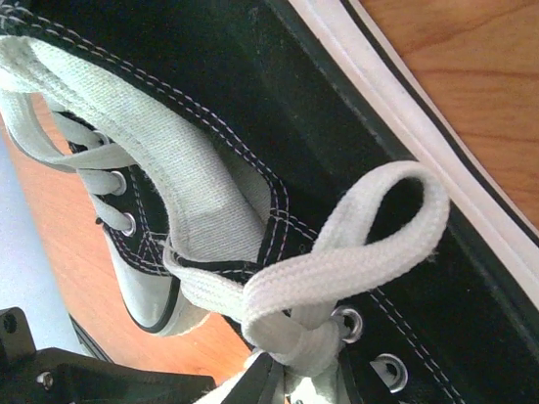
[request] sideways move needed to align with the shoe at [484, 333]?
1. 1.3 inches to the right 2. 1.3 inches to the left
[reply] 1
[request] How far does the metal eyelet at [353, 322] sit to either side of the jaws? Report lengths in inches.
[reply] 0.4 inches to the right
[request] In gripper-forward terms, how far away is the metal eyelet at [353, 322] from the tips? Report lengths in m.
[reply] 0.005 metres
